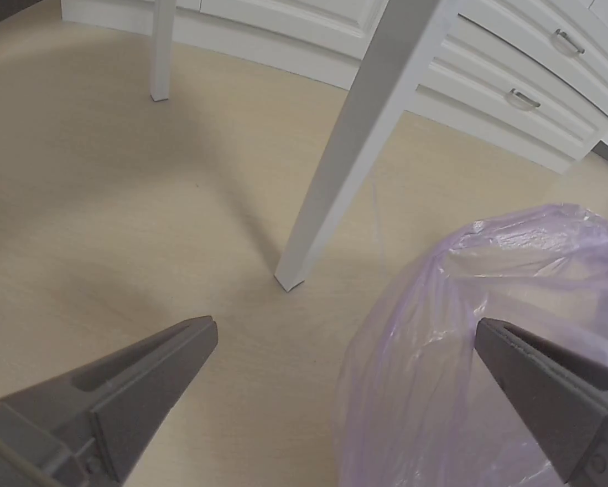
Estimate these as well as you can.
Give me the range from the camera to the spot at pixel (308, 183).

The spot at pixel (308, 183) sits about 0.410 meters away.

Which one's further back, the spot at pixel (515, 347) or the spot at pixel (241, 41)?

The spot at pixel (241, 41), I'd say.

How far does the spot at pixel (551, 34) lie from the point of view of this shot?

The spot at pixel (551, 34) sits about 0.374 meters away.

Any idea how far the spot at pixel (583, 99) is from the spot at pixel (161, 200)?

Just about 0.996 meters.

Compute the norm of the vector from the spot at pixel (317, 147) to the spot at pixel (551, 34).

The distance is about 0.599 meters.

